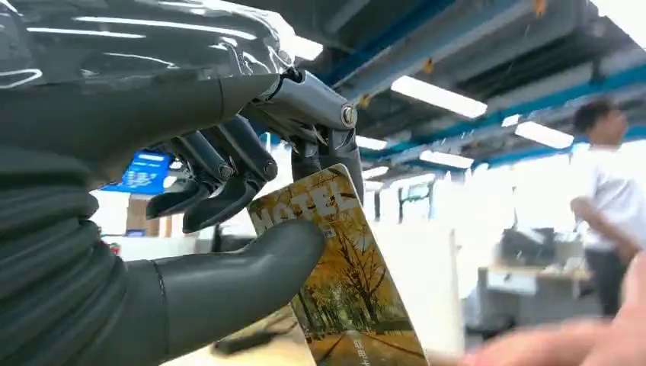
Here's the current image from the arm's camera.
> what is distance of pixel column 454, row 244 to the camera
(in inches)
~24.3 inches
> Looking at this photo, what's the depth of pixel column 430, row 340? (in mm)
~556 millimeters
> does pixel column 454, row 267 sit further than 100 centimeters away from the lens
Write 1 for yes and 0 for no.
0
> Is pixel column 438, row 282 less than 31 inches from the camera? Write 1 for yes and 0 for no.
1
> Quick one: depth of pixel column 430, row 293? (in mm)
~571 millimeters
